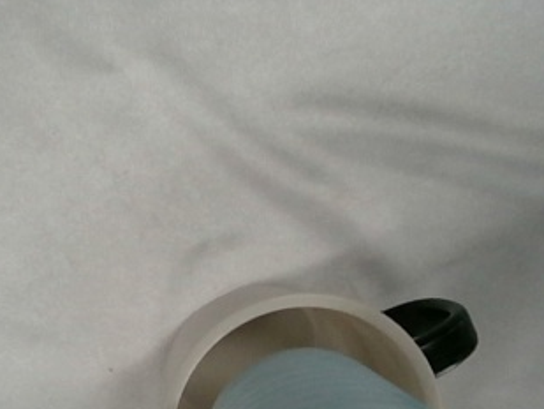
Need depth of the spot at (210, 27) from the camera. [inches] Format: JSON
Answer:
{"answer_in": 11.9}
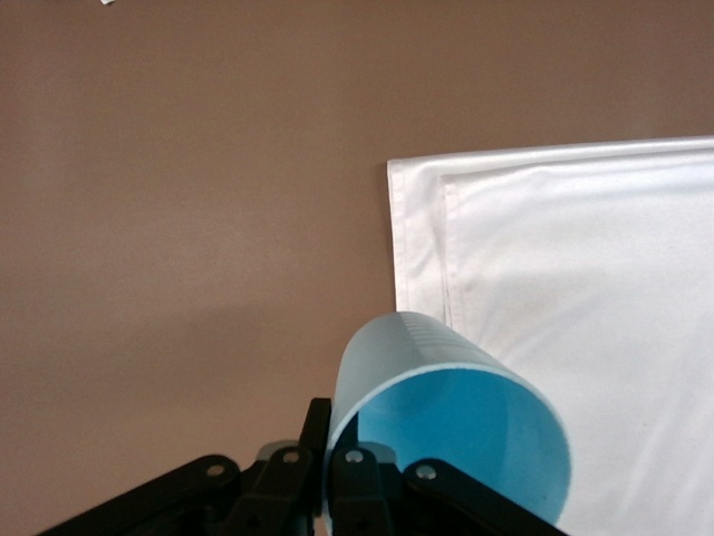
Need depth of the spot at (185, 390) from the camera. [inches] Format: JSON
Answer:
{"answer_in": 14.6}
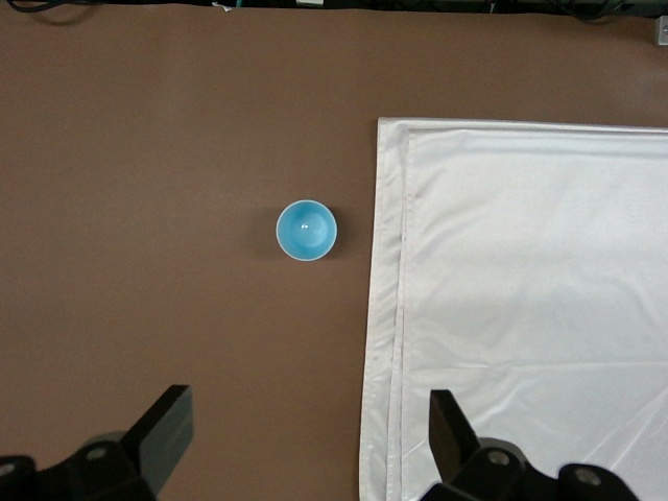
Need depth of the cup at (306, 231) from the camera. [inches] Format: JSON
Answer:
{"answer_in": 23.3}
